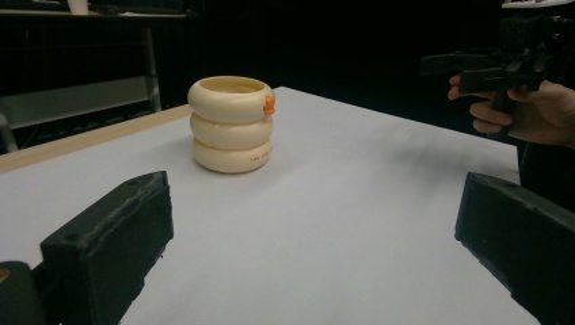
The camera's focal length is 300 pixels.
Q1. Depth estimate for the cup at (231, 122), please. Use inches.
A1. About 12.8 in.

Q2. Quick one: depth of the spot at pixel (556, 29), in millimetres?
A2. About 326 mm.

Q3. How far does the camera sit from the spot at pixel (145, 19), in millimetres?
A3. Close to 1163 mm.

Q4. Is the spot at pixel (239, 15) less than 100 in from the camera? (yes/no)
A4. yes

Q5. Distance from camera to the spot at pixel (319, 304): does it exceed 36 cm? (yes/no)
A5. no

